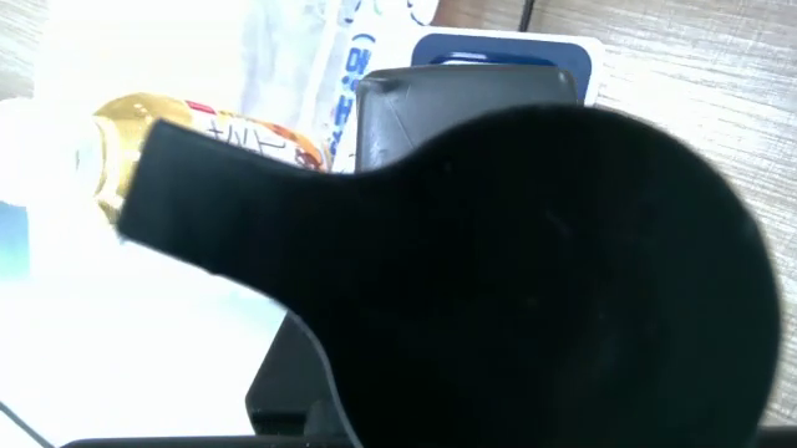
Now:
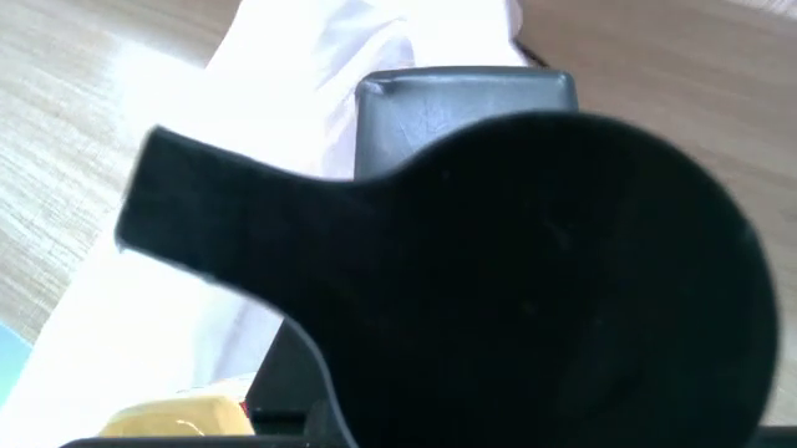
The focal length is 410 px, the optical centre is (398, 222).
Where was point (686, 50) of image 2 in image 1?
out of view
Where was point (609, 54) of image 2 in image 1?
out of view
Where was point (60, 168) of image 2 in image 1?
[97, 35]
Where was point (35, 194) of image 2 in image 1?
[87, 63]
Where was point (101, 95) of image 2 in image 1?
out of view
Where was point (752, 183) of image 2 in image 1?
out of view
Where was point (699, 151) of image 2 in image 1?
out of view
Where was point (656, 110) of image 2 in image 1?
out of view
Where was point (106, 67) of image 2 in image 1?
out of view
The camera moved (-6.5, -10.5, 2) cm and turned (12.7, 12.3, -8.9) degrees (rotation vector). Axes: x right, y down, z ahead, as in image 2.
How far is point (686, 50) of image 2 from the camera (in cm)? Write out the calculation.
Match in image 1: out of view, so can't triangulate
Depth ≈ 28.8 cm
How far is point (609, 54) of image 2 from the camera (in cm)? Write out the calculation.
Match in image 1: out of view, so can't triangulate
Depth ≈ 29.7 cm
